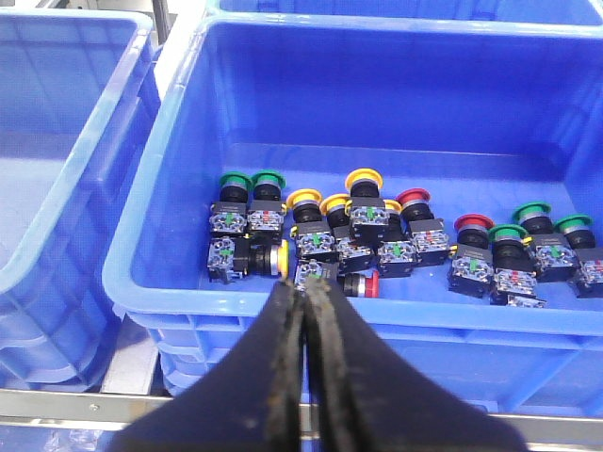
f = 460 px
[request] Between point (141, 185) and point (254, 181), which is further from where the shot was taken?
[reply] point (254, 181)
[request] camera to point (261, 92) distance pls
Give it in inches. Just the number.
[reply] 20.0
[request] Along the viewing direction, how far away is point (589, 129)? Give it in inches. Just the number.
[reply] 19.7
[request] Taking depth into account, what's the distance between point (123, 91) and point (407, 393)? Give it in inches. Just the number.
[reply] 14.8
[request] Distance of point (123, 91) from the lens? Give it in inches. Just the number.
[reply] 15.0
[request] Find the distance between point (35, 111) and the camera. Give it in inches. Just the number.
[reply] 21.1
[request] Distance of point (407, 393) from the lens? Give it in inches. Just the number.
[reply] 2.5
